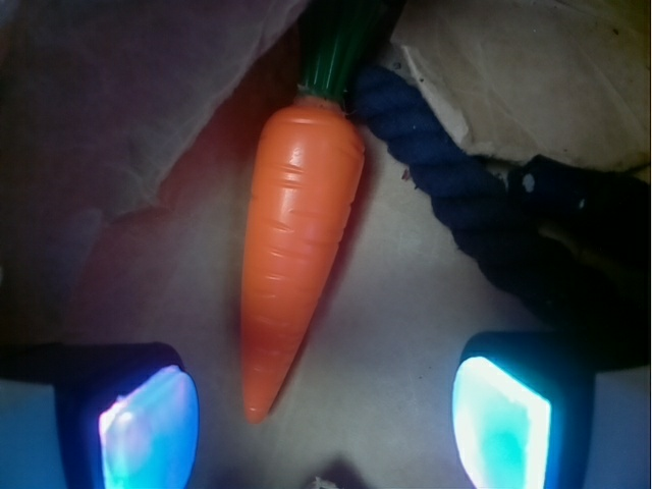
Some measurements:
Comparing how far the spot at pixel (335, 251) and the spot at pixel (427, 73) are from the camera, the farther is the spot at pixel (335, 251).
The spot at pixel (322, 34) appears at a camera distance of 8.5 centimetres.
Straight-line distance, the spot at pixel (427, 73) to the spot at pixel (322, 34): 2.9 centimetres.
